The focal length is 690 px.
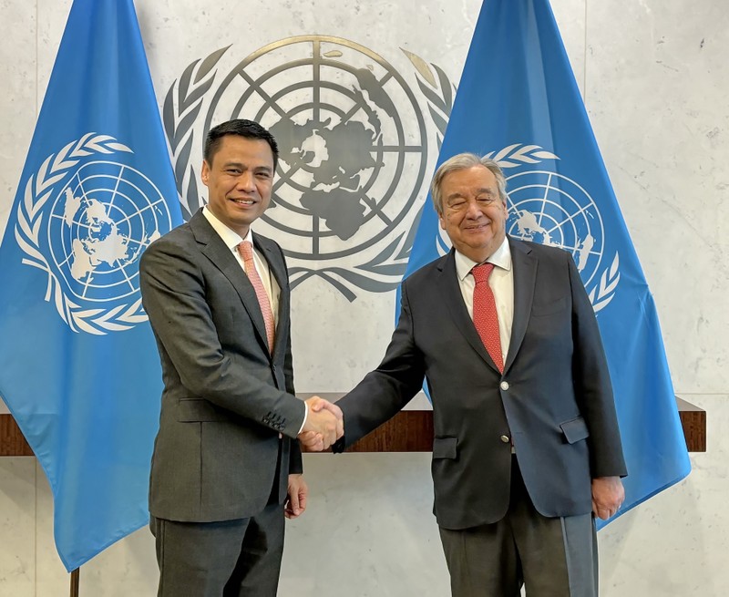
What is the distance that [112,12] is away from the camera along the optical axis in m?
2.38

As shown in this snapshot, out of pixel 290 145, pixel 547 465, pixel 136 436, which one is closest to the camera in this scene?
pixel 547 465

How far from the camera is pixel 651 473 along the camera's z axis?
2.27 m

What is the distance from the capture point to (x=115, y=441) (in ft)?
7.44

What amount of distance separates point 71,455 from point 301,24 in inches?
70.5

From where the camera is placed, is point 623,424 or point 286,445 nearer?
point 286,445

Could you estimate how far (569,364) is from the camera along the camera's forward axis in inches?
69.4

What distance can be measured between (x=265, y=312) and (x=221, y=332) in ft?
0.44

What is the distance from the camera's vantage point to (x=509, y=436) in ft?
5.59

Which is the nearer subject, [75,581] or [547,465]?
[547,465]

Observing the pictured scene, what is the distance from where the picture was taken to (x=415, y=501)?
2.80 m

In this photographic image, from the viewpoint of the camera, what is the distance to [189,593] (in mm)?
1600

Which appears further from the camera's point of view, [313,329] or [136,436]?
[313,329]

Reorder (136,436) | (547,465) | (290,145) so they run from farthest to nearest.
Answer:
(290,145)
(136,436)
(547,465)

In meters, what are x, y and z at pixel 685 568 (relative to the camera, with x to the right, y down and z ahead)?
(1.31, 1.10, 2.80)

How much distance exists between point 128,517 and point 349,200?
1382mm

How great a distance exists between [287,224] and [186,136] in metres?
0.52

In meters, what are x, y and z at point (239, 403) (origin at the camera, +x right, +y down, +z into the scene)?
(-0.29, 0.24, 1.57)

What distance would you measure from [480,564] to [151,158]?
166 centimetres

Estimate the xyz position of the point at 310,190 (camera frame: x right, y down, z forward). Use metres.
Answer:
(-0.21, -0.42, 2.68)

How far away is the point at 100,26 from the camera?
2.36m

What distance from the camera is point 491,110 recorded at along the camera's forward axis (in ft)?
7.82

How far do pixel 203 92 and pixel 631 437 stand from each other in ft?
6.62
